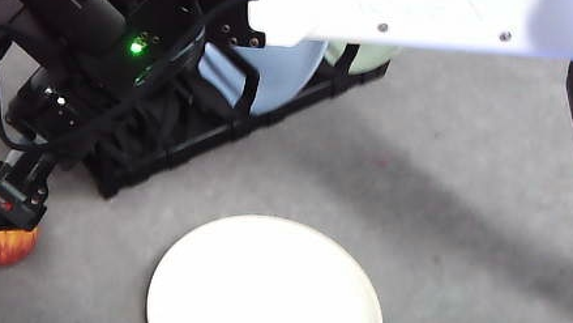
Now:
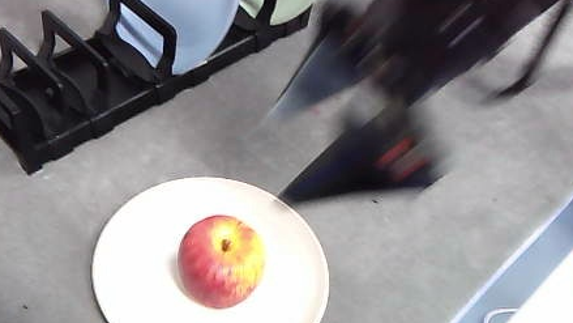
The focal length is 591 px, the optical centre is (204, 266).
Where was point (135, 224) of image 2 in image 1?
[193, 256]
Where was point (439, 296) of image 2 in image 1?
out of view
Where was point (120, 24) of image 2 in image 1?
[203, 62]
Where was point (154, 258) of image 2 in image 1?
[208, 292]
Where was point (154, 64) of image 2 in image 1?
[233, 103]
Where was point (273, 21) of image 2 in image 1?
[351, 70]
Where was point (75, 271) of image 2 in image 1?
[129, 296]
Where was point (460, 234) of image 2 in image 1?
[522, 304]
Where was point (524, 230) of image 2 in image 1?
out of view
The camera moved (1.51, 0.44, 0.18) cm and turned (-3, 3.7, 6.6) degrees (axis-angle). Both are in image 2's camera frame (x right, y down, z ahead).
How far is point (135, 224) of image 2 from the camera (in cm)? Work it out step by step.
Match in image 1: (193, 256)
Lens distortion: small
Corrected for the turn = (193, 256) rotated by (3, -3.7, -6.6) degrees = (152, 229)
Shift in x = 152 − 135 = 17 px
Pixels from centre = 152 − 204 = -52 px
Depth = (focal length × move right − pixels from centre × move ahead) / shift = (591 × 1.51 − (-52) × 0.18) / 17 = (892.41 − (-9.36)) / 17 = 901.77 / 17 = 53.0 cm
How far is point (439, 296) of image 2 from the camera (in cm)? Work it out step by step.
Match in image 1: out of view, so can't triangulate
Depth ≈ 53.5 cm
